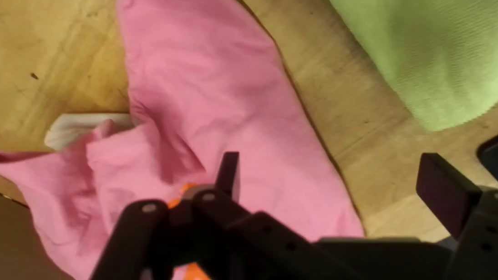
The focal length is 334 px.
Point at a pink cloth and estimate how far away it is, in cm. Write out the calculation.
Position in the image: (230, 88)
Edges: (25, 200), (285, 71)
Span in pixels = √((285 − 25)² + (200 − 71)²) = 290 px
Real span ≈ 20.7 cm
Depth = focal length × real span ÷ span in pixels = 334 × 20.7 ÷ 290 = 23.8 cm
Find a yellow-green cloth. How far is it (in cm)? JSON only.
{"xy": [443, 24], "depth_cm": 20.2}
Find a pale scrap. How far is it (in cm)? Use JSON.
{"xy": [72, 130], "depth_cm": 29.6}
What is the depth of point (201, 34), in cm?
23.2
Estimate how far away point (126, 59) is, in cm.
25.0
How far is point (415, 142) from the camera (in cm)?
28.4
